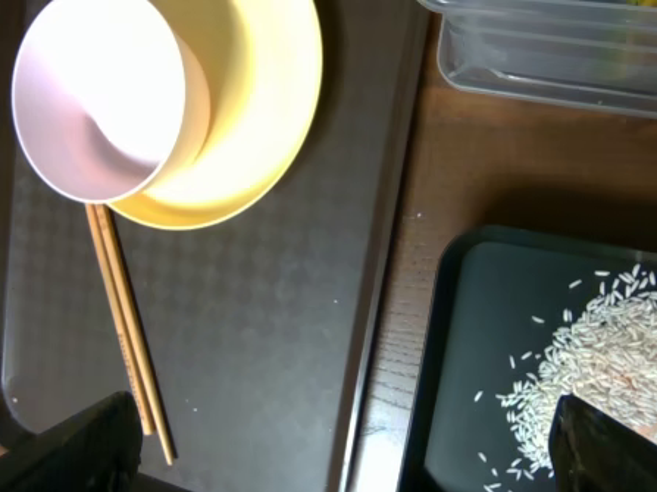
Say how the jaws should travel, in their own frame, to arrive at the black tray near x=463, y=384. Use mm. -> 69mm to the right, 103mm down, 144mm forward.
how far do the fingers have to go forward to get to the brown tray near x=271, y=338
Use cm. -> ~18.1cm.
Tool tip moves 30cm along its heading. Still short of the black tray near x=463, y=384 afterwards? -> No.
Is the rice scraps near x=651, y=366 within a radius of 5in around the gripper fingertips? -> No.
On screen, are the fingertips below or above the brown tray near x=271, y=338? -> Below.
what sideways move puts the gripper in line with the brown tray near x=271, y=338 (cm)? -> 4.4cm to the left.
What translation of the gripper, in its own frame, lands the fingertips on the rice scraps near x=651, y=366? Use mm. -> 154mm to the right, 73mm down, 121mm forward.
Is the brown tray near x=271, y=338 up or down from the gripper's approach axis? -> Down.
